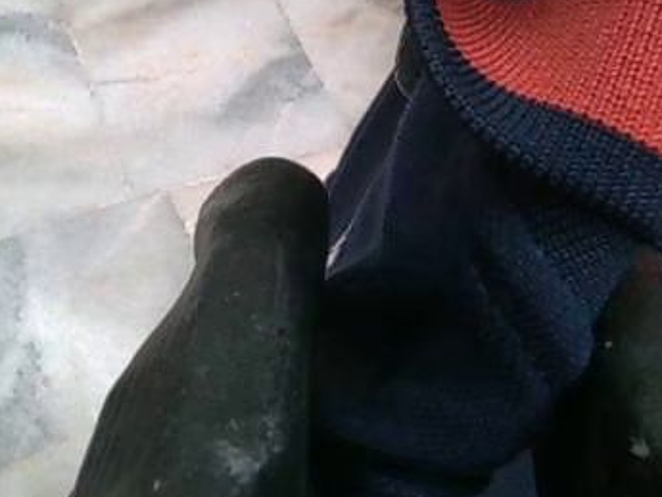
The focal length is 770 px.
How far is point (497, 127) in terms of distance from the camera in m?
0.06

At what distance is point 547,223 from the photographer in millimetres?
63

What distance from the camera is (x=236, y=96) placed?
1029mm

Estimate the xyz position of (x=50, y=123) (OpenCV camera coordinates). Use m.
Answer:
(-0.338, -0.151, 0.939)

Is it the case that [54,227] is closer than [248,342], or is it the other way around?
[248,342]

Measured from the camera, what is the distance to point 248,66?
1.06 metres

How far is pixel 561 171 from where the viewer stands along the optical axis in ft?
0.20

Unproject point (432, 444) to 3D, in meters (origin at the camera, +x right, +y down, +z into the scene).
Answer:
(0.009, 0.017, 0.071)

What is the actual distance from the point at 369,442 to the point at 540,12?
0.04m

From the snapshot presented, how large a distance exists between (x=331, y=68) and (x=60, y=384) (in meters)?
0.57

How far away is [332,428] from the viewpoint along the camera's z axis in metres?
0.07

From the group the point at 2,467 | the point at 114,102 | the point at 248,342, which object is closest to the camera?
the point at 248,342

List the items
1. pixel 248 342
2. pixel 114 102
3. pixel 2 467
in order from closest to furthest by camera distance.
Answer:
1. pixel 248 342
2. pixel 2 467
3. pixel 114 102

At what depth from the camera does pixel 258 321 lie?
0.06 meters

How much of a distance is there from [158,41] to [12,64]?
18.9cm

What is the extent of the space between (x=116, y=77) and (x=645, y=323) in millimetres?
1007

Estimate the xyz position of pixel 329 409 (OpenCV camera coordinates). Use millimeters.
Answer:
(0, 15, 75)

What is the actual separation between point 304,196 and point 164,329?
19 mm

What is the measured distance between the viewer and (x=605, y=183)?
0.06 m

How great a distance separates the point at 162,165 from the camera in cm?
94.7

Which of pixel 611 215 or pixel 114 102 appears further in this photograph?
pixel 114 102

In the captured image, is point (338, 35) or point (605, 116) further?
point (338, 35)

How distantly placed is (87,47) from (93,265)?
32.5cm
